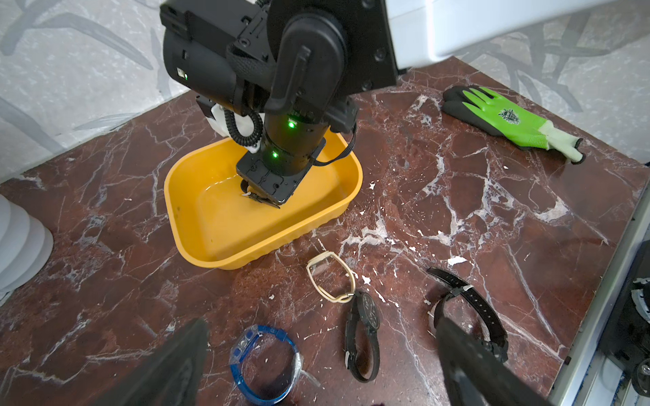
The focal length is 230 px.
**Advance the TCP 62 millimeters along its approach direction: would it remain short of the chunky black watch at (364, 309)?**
yes

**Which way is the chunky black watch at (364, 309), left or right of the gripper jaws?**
right

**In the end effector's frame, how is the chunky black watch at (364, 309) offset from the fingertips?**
46 millimeters right, 132 millimeters down, 117 millimeters forward

